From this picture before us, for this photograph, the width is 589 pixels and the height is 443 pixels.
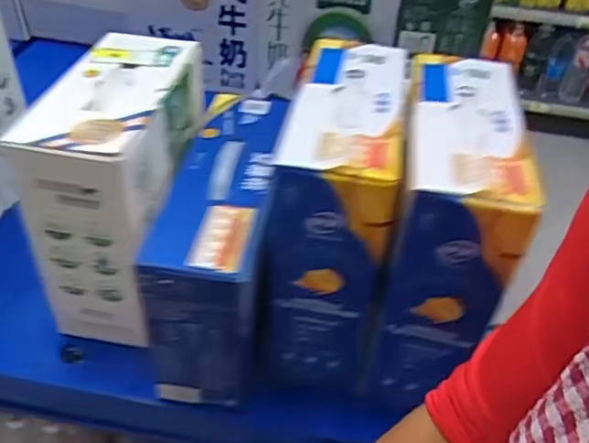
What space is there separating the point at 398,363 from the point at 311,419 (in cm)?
14.7

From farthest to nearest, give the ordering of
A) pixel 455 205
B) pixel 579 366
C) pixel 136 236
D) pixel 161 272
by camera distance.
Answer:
pixel 136 236 > pixel 161 272 > pixel 455 205 > pixel 579 366

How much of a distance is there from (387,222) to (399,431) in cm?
17.3

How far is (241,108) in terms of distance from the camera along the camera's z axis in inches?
28.43

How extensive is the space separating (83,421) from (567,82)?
2.100 meters

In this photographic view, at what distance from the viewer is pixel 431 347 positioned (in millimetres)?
579

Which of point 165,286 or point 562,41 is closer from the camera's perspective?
point 165,286

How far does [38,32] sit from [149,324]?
1.088 meters

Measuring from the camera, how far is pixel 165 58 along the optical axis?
0.682 m

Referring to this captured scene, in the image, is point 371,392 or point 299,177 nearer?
point 299,177

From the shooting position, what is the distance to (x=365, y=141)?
51.5 cm

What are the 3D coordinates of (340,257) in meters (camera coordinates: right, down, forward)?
(0.043, 0.034, 0.537)

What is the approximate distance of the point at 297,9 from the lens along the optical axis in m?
1.006

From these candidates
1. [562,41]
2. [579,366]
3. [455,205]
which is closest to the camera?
[579,366]

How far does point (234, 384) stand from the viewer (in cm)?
62.6

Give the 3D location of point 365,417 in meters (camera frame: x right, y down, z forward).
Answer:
(0.083, 0.229, 0.666)

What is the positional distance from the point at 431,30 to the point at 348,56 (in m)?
0.400

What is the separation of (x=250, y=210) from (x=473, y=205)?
223 millimetres

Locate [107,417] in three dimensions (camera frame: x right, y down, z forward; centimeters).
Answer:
(-22.8, 23.9, 69.4)

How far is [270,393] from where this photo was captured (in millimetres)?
671

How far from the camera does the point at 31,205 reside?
1.931ft

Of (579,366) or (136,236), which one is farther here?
(136,236)

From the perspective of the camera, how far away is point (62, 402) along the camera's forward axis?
2.275ft
